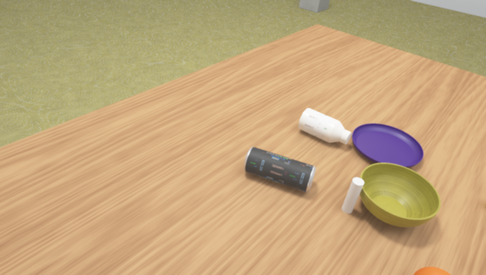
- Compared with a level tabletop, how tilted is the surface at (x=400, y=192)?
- 41 degrees
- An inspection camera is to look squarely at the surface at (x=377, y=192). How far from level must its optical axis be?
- 56 degrees
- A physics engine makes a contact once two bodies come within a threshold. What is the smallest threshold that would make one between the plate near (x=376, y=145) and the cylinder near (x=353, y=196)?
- 140 mm
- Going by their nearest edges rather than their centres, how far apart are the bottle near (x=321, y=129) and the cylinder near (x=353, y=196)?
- 164 mm
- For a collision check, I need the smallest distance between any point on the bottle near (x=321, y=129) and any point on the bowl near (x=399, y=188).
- 107 mm
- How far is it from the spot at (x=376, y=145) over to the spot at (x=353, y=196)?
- 235 mm
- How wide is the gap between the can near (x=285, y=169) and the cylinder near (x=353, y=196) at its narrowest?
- 65 mm
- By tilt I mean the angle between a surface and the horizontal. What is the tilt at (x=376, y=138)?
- 0 degrees
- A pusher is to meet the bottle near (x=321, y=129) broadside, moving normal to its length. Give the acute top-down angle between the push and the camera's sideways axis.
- 55 degrees
